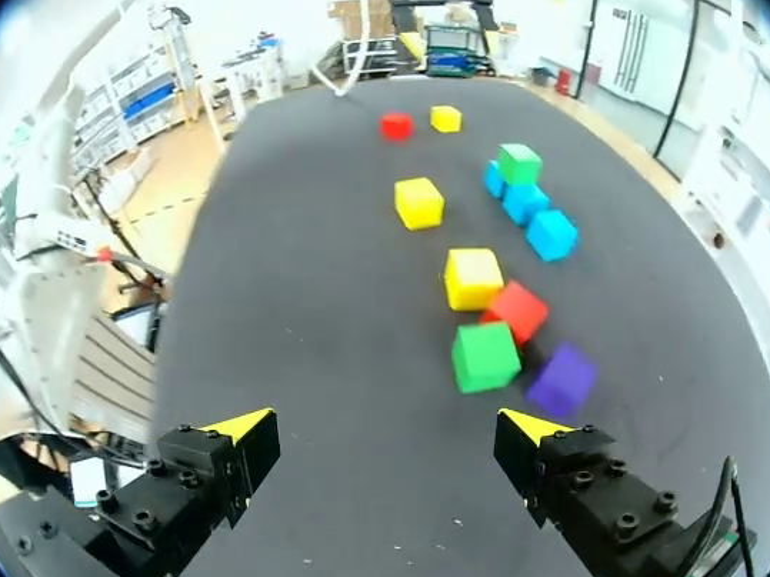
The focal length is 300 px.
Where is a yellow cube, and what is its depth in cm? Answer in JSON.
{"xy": [472, 276], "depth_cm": 18.7}
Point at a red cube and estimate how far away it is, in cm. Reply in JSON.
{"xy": [517, 307], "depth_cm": 17.4}
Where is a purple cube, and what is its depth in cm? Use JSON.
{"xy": [565, 383], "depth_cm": 14.5}
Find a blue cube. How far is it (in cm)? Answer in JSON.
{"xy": [552, 233], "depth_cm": 21.6}
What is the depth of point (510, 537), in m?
0.12
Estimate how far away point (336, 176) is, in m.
0.31
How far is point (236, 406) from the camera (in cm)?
16.8
